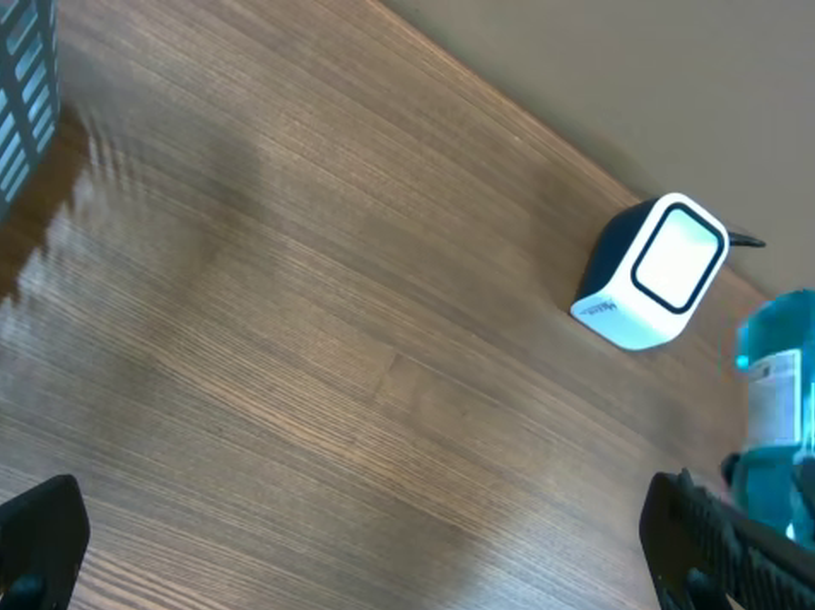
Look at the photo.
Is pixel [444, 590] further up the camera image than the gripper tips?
No.

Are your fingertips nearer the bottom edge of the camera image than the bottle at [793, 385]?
Yes.

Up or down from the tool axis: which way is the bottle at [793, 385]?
It's down in the gripper's frame.

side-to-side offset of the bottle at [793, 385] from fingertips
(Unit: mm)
About 242 millimetres to the right.

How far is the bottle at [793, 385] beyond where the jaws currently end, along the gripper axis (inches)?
7.5 inches forward.

